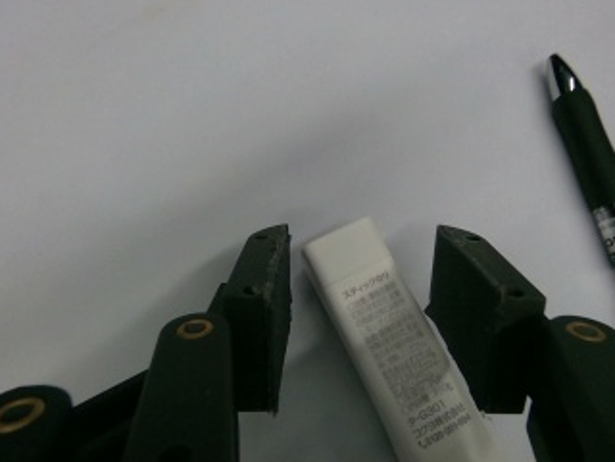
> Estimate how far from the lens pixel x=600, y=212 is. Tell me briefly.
The picture puts pixel x=600, y=212 at a depth of 0.122 m.
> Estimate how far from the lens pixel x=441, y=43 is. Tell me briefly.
The picture puts pixel x=441, y=43 at a depth of 0.146 m.
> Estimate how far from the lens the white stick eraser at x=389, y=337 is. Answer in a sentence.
The picture puts the white stick eraser at x=389, y=337 at a depth of 0.098 m.
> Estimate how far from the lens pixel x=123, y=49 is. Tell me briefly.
The picture puts pixel x=123, y=49 at a depth of 0.143 m.
